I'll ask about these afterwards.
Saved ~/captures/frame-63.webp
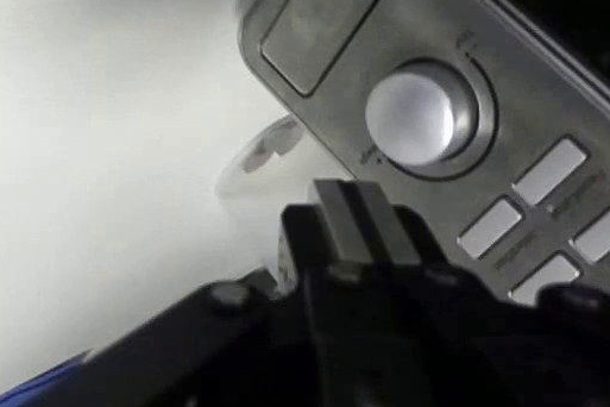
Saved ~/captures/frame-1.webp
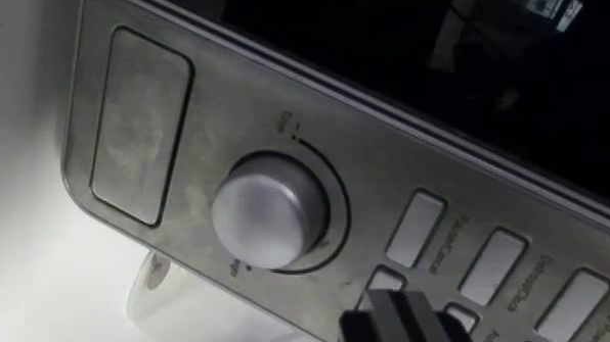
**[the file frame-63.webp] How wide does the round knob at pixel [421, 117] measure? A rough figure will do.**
3 cm.

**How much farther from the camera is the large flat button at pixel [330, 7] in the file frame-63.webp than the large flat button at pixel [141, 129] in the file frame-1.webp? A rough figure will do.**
6 cm.

